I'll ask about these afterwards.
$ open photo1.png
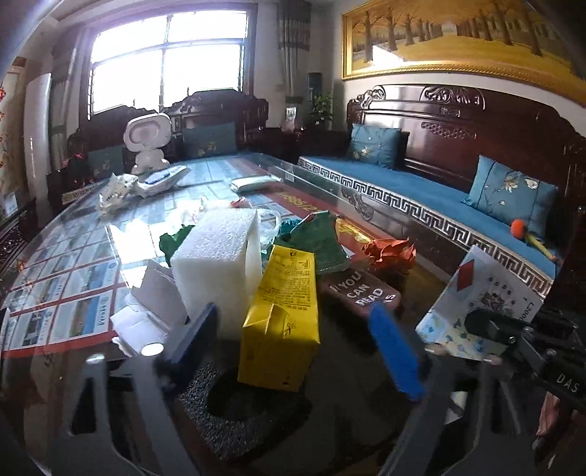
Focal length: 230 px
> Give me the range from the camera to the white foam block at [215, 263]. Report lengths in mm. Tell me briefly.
Estimated at 129 millimetres.
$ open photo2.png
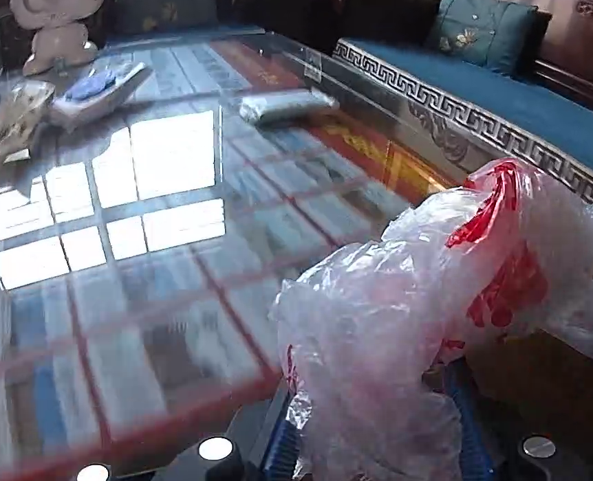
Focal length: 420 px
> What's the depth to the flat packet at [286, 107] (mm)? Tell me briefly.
Looks like 553 millimetres.
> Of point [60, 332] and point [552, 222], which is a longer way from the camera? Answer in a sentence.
Point [60, 332] lies farther out.
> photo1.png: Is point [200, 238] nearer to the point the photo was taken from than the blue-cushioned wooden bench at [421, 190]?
yep
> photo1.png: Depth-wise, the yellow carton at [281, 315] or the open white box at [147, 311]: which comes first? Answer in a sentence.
The yellow carton is in front.
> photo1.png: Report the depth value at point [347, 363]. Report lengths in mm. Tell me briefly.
Close to 154 millimetres.
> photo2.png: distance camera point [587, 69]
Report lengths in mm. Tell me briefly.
1138 millimetres.
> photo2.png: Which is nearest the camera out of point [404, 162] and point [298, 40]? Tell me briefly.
Should be point [404, 162].
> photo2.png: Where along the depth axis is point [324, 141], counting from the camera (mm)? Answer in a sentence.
It's roughly 508 millimetres from the lens.
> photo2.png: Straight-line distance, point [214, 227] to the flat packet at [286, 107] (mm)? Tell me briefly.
Straight line: 267 millimetres.
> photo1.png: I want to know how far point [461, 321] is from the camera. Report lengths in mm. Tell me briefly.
Somewhere near 115 millimetres.
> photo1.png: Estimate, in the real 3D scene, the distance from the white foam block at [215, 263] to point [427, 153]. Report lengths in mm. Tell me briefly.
About 1538 millimetres.
